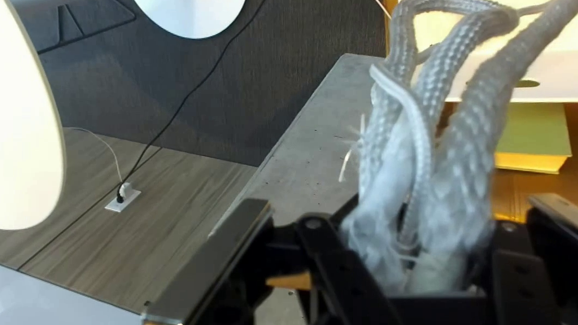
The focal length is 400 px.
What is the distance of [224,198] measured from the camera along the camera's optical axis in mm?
1836

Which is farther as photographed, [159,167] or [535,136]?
[159,167]

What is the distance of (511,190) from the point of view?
0.544 m

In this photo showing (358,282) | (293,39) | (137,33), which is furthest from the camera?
(137,33)

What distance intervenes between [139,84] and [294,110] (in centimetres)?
79.4

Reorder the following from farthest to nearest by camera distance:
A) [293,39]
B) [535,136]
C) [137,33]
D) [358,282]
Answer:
1. [137,33]
2. [293,39]
3. [535,136]
4. [358,282]

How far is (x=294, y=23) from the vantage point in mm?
1519

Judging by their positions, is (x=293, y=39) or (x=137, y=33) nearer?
(x=293, y=39)

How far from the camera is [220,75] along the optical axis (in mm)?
1770

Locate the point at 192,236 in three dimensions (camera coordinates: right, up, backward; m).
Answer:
(-0.400, -0.308, -1.672)

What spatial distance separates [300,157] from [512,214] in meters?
0.505

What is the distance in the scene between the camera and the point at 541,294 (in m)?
0.084

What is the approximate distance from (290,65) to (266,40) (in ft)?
0.444

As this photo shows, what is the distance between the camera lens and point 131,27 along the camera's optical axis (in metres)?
1.806

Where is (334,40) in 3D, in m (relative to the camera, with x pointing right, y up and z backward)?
(0.172, 0.458, -1.495)

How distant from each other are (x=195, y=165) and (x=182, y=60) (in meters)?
0.526

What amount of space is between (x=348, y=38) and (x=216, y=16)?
543 mm

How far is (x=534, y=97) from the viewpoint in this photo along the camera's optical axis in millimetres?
553

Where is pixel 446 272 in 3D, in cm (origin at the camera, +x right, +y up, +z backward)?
(4.6, -3.2, -11.6)

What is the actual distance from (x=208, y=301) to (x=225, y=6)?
1.633m

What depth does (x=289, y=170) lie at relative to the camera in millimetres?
900

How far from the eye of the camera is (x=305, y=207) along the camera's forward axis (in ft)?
2.595

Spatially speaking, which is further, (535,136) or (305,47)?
(305,47)
